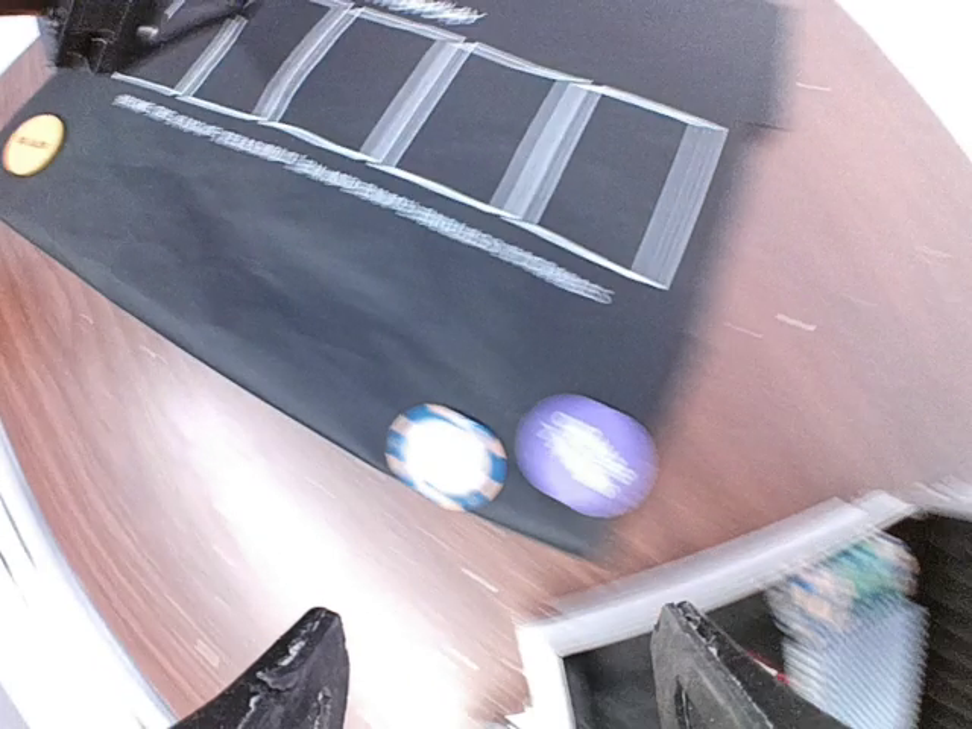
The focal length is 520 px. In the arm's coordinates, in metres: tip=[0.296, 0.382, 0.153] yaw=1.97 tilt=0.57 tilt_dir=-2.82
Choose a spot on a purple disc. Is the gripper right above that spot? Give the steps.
Purple disc: pixel (586, 453)
Where the gripper would land: (485, 527)
Error right in the image: about 0.045 m
Error up in the image: about 0.034 m
Image right, in the arm's axes = (cos(yaw), sin(yaw)) = (cos(1.97), sin(1.97)) = (-0.389, 0.921)
Image up, in the arm's axes = (-sin(yaw), cos(yaw)) = (-0.921, -0.389)
Move = error right * image right + error up * image up = 0.045 * (-0.389, 0.921) + 0.034 * (-0.921, -0.389) = (-0.049, 0.028) m
New position = tip + move = (0.296, 0.382) + (-0.049, 0.028) = (0.247, 0.410) m
Length of the move = sqrt((-0.049)^2 + 0.028^2) = 0.056 m
Lined up (within 0.02 m)? 0.056 >= 0.02, so no
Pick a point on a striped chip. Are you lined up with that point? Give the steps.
Striped chip: pixel (445, 456)
Where the gripper would land: (485, 527)
Error right in the image: about -0.017 m
Error up in the image: about 0.034 m
Image right, in the arm's axes = (cos(yaw), sin(yaw)) = (cos(1.97), sin(1.97)) = (-0.389, 0.921)
Image up, in the arm's axes = (-sin(yaw), cos(yaw)) = (-0.921, -0.389)
Move = error right * image right + error up * image up = -0.017 * (-0.389, 0.921) + 0.034 * (-0.921, -0.389) = (-0.025, -0.029) m
New position = tip + move = (0.296, 0.382) + (-0.025, -0.029) = (0.271, 0.353) m
Length of the move = sqrt((-0.025)^2 + (-0.029)^2) = 0.038 m
Lined up (within 0.02 m)? 0.038 >= 0.02, so no
